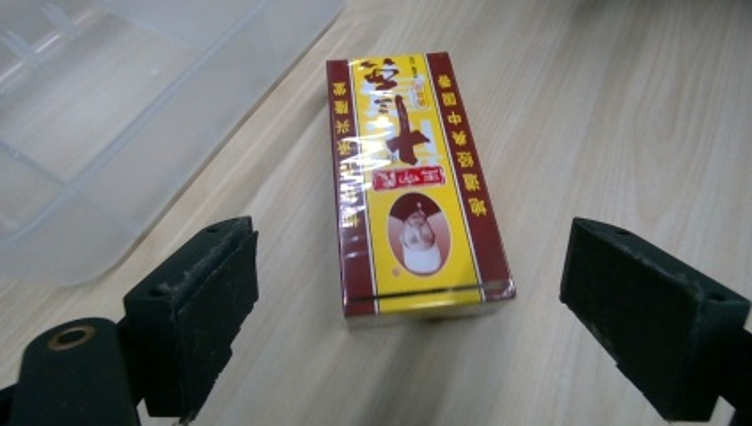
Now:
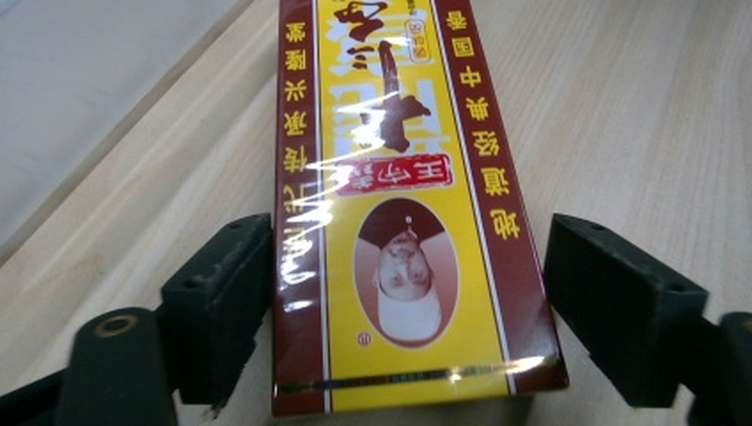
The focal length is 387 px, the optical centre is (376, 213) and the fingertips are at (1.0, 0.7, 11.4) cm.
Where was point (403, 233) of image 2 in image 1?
[416, 213]
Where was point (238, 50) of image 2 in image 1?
[290, 98]
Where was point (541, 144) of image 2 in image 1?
[503, 161]
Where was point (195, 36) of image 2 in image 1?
[262, 90]
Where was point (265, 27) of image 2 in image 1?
[308, 82]
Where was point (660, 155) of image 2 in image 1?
[582, 169]
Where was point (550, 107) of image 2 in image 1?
[509, 136]
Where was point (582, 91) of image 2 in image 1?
[530, 126]
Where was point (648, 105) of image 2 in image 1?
[574, 136]
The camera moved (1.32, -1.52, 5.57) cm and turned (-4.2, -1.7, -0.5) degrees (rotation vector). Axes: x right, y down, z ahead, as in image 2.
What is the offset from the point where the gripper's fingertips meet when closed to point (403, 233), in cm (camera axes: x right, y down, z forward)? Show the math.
Match in image 1: (416, 213)
Lens distortion: small
Without the rotation = (416, 213) rotated by (4.2, 1.7, 0.5) degrees = (428, 185)
Parallax in y = 185 − 233 = -48 px
Pixels from centre = 185 − 213 = -28 px
Depth = (focal length × move down − pixels from centre × move ahead) ÷ parallax = (387 × (-1.52) − (-28) × 5.57) ÷ (-48) = (-588.24 − (-155.96)) ÷ (-48) = -432.28 ÷ (-48) = 9.0 cm
Right of the camera = (x − centre x) × depth ÷ focal length = (403 − 376) × 9.0 ÷ 387 = 0.6 cm
Down from the camera = (y − centre y) × depth ÷ focal length = (233 − 213) × 9.0 ÷ 387 = 0.5 cm
Offset = (right, down, depth) − fingertips = (0.6, 0.5, 9.0) − (1.0, 0.7, 11.4) = (-0.4, -0.2, -2.4) cm
Between the fingers? yes
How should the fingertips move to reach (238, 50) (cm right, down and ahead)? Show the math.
Match in image 1: (290, 98)
Lens distortion: small
Without the rotation = (290, 98) rotated by (4.2, 1.7, 0.5) degrees = (301, 66)
Parallax in x = 301 − 238 = 63 px
Pixels from centre = 301 − 376 = -75 px
Depth = (focal length × move right − pixels from centre × move ahead) ÷ parallax = (387 × 1.32 − (-75) × 5.57) ÷ 63 = (510.84 − (-417.75)) ÷ 63 = 928.59 ÷ 63 = 14.7 cm
Right of the camera = (x − centre x) × depth ÷ focal length = (238 − 376) × 14.7 ÷ 387 = -5.2 cm
Down from the camera = (y − centre y) × depth ÷ focal length = (50 − 213) × 14.7 ÷ 387 = -6.2 cm
Offset = (right, down, depth) − fingertips = (-5.2, -6.2, 14.7) − (1.0, 0.7, 11.4) = (-6.2, -6.9, 3.3) cm
Between the fingers? no
